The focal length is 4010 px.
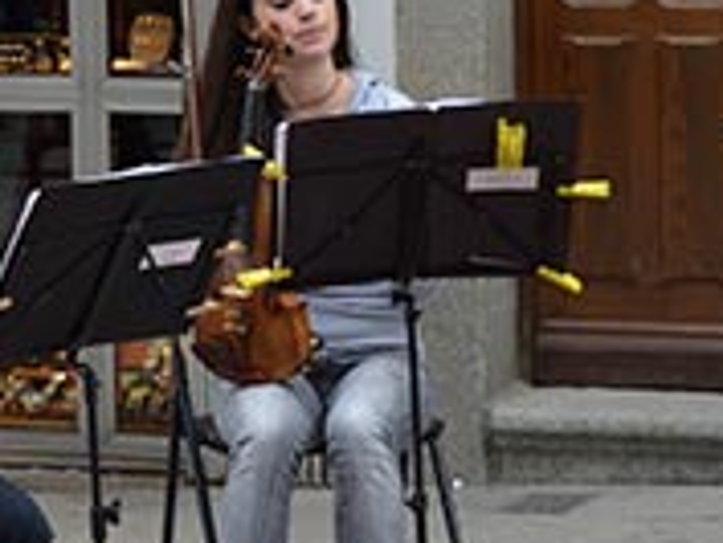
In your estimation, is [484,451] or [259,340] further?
[484,451]

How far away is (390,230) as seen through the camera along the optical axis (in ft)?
23.9

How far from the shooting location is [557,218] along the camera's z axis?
745 centimetres

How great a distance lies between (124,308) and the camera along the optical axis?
697cm

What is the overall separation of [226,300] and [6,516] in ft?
2.38

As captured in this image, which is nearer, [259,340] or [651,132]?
[259,340]

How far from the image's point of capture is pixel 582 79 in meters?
10.8

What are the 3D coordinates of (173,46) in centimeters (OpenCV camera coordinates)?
(-50, -60, 1081)

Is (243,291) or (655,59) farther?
(655,59)

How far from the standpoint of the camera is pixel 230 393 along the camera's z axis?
25.8 feet

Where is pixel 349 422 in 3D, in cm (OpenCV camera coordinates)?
(-2, 29, 776)

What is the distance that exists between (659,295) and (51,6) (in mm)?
1824

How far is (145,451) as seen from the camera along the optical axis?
1093cm

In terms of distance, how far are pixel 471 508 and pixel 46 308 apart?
3618 millimetres

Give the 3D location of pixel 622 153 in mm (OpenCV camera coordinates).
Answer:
(698, -318, 10738)

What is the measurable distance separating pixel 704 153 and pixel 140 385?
1666mm

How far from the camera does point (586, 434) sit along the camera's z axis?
1056 cm

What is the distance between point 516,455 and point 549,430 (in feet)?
0.39

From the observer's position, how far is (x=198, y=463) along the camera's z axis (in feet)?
27.2

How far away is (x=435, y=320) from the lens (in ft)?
34.7

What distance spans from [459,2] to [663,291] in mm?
978
